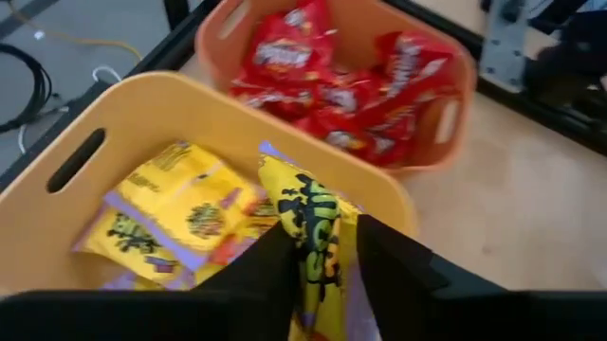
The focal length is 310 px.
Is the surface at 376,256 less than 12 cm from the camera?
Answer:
yes
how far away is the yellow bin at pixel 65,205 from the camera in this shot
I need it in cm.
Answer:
~18 cm
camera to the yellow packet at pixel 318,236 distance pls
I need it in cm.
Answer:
~9 cm
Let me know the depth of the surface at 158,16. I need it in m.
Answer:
~1.37 m
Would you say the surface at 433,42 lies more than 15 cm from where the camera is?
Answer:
yes
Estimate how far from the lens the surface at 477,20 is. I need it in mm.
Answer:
~414 mm
